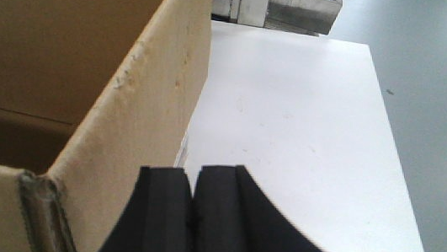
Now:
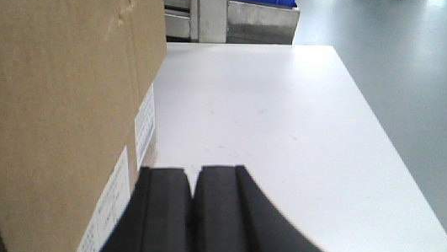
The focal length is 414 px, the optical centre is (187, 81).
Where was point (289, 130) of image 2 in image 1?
[309, 140]
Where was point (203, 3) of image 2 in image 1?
out of view
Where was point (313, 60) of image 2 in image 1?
[346, 60]
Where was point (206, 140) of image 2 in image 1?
[232, 141]
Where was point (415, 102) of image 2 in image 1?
[446, 76]
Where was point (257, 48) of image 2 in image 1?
[293, 38]
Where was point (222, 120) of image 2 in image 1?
[249, 121]
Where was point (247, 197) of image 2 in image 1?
on the gripper
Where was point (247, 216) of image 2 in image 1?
on the gripper
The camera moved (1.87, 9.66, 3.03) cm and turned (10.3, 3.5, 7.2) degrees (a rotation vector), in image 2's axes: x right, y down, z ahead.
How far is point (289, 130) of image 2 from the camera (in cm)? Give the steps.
Match in image 1: (309, 140)
Lens distortion: small
Without the rotation = (309, 140) rotated by (-10.3, -3.5, -7.2) degrees = (297, 202)
Parallax in y = 202 - 130 = 72 px
Pixels from centre = 202 - 81 = 121 px
Depth = (focal length * move down - pixels from centre * move ahead) / parallax = (414 * 9.66 - 121 * 3.03) / 72 = (3999.24 - 366.63) / 72 = 3632.61 / 72 = 50.5 cm
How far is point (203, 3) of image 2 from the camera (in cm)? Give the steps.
Match in image 1: out of view, so can't triangulate
Depth ~ 73.0 cm
